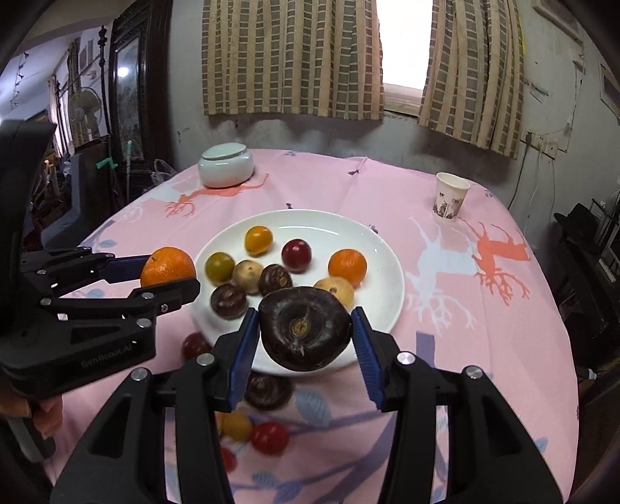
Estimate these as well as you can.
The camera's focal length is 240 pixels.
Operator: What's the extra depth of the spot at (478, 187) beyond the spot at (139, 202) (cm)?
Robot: 7.1
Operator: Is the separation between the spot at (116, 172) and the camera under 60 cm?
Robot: no
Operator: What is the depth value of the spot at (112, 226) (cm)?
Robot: 38.4
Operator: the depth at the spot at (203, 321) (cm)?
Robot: 22.1
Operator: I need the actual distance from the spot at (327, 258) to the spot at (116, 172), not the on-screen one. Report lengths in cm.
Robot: 179.8
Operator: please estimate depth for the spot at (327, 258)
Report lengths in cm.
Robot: 32.6
